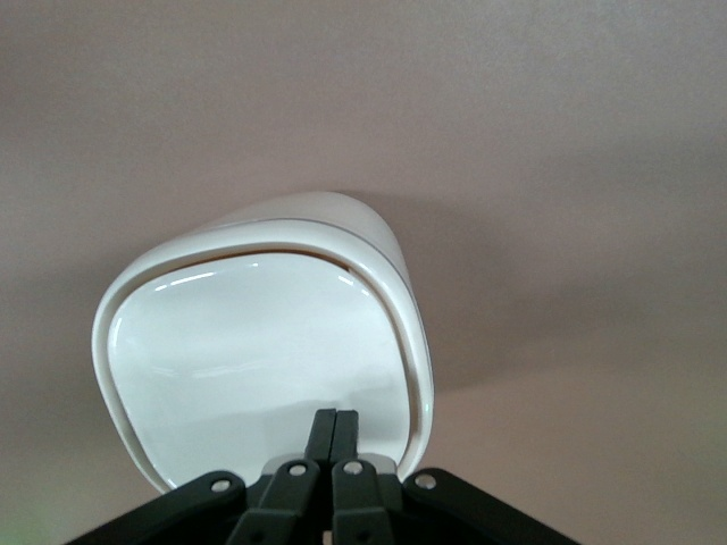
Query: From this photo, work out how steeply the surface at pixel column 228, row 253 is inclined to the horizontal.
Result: roughly 30°
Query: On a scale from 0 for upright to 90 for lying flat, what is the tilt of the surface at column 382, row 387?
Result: roughly 84°
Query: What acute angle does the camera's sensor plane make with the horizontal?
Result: roughly 18°
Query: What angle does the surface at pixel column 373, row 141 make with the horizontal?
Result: roughly 0°
